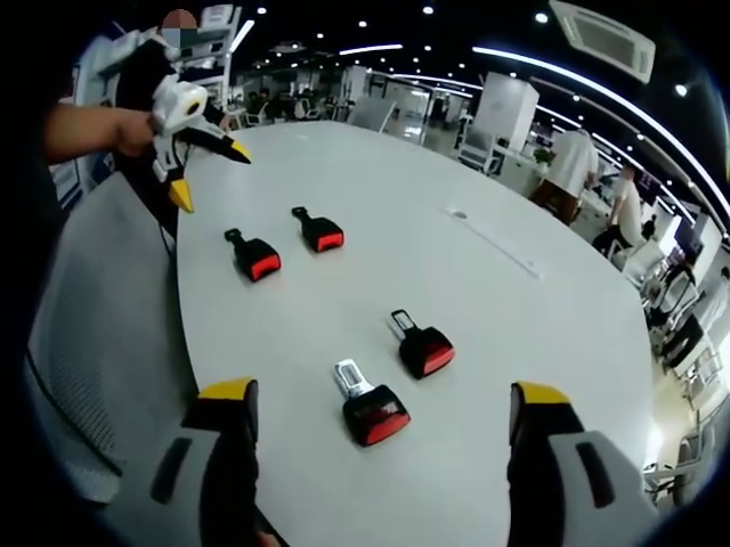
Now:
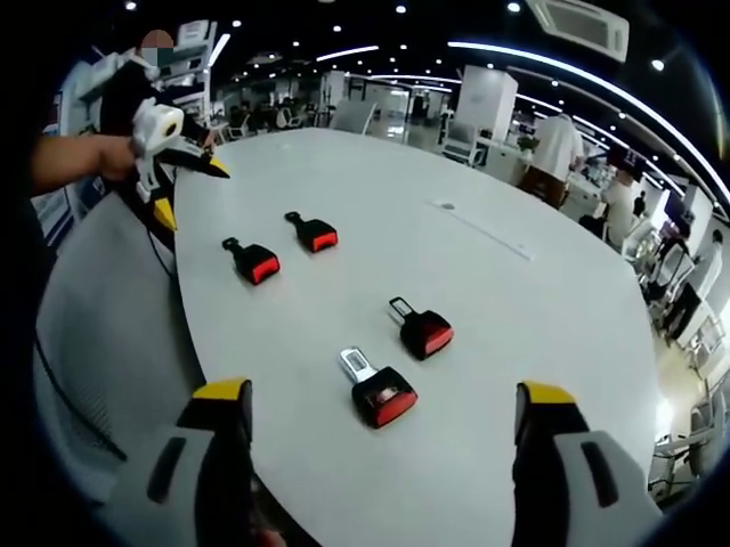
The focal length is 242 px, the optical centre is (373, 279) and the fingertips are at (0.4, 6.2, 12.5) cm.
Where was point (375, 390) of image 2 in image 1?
[368, 407]
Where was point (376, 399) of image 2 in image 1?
[368, 417]
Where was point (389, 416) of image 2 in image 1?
[380, 435]
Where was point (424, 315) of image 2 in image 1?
[426, 331]
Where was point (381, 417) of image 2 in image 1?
[371, 436]
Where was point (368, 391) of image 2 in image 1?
[361, 408]
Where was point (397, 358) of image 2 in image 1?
[393, 375]
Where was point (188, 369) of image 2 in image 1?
[179, 365]
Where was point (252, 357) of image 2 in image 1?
[246, 358]
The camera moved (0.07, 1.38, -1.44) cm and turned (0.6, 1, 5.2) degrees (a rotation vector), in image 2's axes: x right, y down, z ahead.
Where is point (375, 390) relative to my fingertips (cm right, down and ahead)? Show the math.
Same point in image 1: (368, 407)
Lens distortion: too large to triangulate
Depth by eye: about 19.7 cm
Right of the camera: about 0.2 cm
Down from the camera: about 9.8 cm
From the fingertips = (right, down, depth) - fingertips = (0.2, 9.8, 19.7) - (0.4, 6.2, 12.5) = (-0.2, 3.6, 7.2) cm
Between the fingers? no
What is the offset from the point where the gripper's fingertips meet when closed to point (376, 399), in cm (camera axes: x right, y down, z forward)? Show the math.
Same point in image 1: (368, 417)
Lens distortion: too large to triangulate
Depth by eye: about 19.0 cm
Right of the camera: about 0.3 cm
Down from the camera: about 10.4 cm
From the fingertips = (right, down, depth) - fingertips = (0.3, 10.4, 19.0) - (0.4, 6.2, 12.5) = (-0.1, 4.2, 6.5) cm
Between the fingers? no
